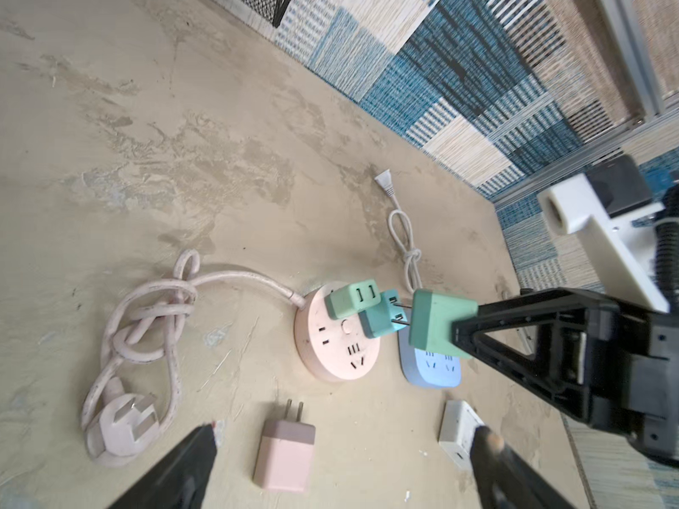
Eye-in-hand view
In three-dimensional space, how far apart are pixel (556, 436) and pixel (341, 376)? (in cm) approx. 57.0 cm
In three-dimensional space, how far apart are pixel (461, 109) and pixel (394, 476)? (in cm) approx. 65.5 cm
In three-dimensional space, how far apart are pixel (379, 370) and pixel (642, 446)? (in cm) approx. 24.6 cm
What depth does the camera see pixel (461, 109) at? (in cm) approx. 62.9 cm
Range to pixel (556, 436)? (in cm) approx. 57.8 cm
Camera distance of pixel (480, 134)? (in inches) approx. 27.1 in
